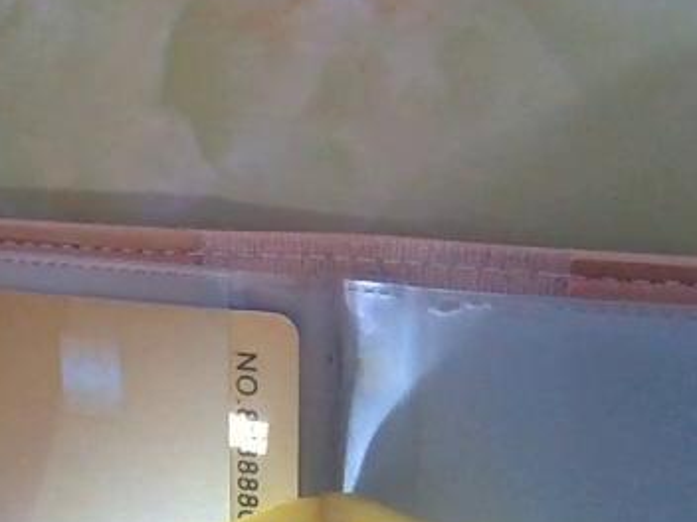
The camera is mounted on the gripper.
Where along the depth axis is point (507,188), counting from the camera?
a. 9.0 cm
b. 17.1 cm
a
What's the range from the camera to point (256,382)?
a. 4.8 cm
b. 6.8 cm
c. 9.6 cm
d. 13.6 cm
c
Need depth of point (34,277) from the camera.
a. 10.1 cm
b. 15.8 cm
a
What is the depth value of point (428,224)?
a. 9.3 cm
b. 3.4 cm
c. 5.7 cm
a
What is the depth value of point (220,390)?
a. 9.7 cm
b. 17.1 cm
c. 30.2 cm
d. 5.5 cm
a
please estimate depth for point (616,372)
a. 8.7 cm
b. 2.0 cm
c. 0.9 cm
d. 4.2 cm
a
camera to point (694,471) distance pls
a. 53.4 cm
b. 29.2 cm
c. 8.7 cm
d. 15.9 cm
c
